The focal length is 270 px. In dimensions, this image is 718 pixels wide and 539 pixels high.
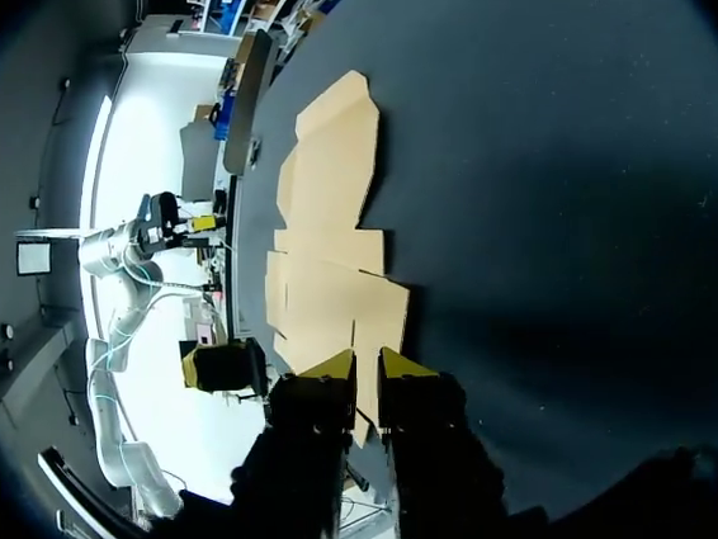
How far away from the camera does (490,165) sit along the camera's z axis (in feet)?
0.432

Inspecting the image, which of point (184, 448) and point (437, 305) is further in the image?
point (184, 448)

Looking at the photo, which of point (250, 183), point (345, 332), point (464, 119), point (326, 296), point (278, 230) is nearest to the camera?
point (464, 119)

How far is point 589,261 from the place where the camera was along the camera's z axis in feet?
0.292

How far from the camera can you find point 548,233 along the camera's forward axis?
0.350 feet

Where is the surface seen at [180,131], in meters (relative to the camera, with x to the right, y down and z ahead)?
(-2.223, -1.657, 2.427)

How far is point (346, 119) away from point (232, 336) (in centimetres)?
150.9

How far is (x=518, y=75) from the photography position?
0.105 m

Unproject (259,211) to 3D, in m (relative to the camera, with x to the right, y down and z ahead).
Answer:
(-0.231, -0.132, 0.578)

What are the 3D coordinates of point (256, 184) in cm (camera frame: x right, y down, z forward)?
(-26.2, -21.4, 62.4)

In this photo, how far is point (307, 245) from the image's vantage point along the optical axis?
33.9 centimetres

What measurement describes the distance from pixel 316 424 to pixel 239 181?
1574 mm

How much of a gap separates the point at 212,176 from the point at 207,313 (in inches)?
65.09

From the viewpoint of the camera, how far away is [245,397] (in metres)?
2.207

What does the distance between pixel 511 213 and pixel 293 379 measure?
5.08 inches

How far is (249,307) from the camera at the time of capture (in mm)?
691

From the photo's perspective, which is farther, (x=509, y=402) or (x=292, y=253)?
(x=292, y=253)

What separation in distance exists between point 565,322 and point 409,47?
0.244m

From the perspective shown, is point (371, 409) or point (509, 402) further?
point (371, 409)

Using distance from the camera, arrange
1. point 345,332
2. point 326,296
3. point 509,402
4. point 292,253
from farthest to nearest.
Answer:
1. point 292,253
2. point 326,296
3. point 345,332
4. point 509,402

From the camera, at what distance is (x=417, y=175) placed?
180 millimetres

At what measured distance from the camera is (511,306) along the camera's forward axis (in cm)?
12.5

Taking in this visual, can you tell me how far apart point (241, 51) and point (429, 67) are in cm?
242.8
